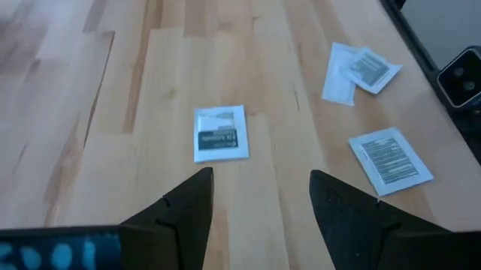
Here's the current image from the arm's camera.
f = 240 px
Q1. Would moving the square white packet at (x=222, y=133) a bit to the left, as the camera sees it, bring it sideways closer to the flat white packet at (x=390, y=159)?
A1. no

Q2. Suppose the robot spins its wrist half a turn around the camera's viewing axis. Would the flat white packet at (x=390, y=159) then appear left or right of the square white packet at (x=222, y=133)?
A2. left

